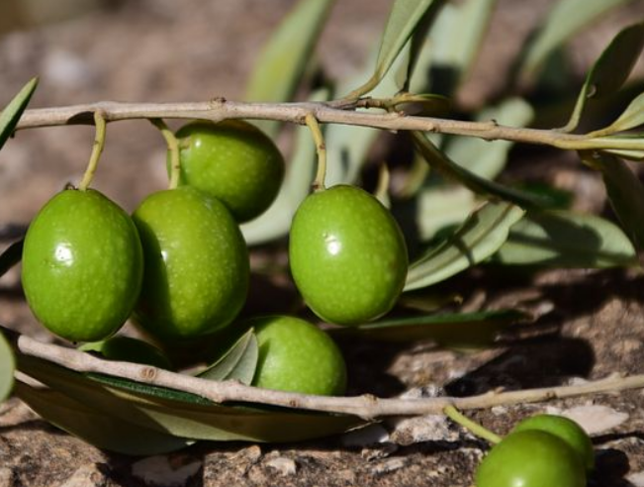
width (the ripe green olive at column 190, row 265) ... 1.6 cm
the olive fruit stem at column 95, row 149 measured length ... 1.3 cm
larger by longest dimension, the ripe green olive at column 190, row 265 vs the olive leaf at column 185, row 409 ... the olive leaf
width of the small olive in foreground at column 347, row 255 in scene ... 1.7 cm
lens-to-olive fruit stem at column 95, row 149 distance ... 25.7 cm
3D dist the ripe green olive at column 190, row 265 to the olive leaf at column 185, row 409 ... 2.2 cm
